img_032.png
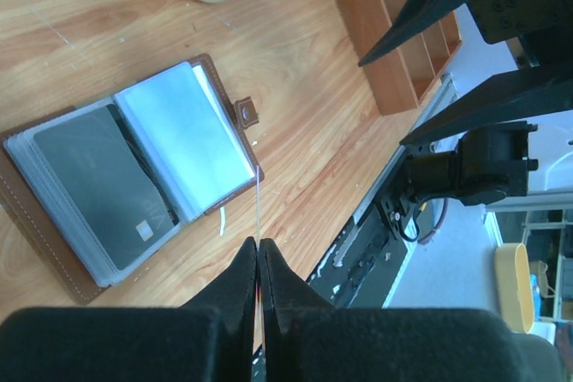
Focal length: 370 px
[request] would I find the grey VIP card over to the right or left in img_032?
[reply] Left
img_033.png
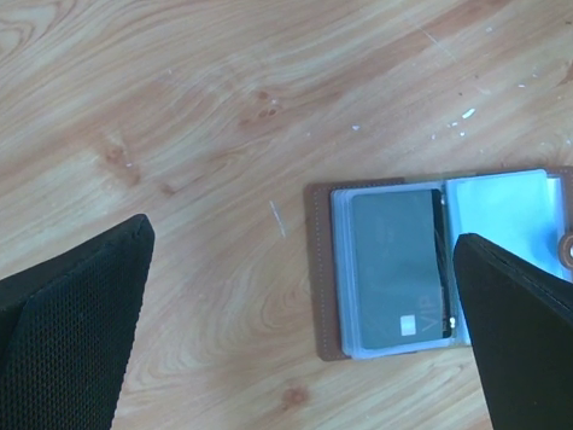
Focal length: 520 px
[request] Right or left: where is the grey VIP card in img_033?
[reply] Right
